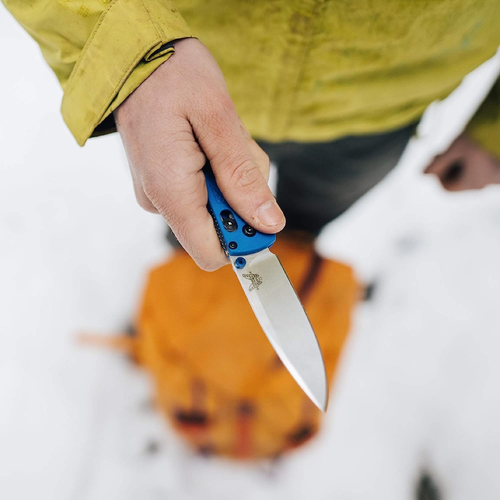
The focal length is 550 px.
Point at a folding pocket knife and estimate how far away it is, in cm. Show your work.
Location: (269, 294)
Edge pixels: (203, 168), (325, 408)
Span in the image = sqrt((325 - 203)**2 + (408 - 168)**2) = 269 px
True span ~ 12.4 cm
Distance = focal length * true span / span in the image = 550 * 12.4 / 269 = 25.4 cm
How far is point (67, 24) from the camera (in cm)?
23.9
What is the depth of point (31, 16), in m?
0.247
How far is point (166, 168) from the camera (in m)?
0.228
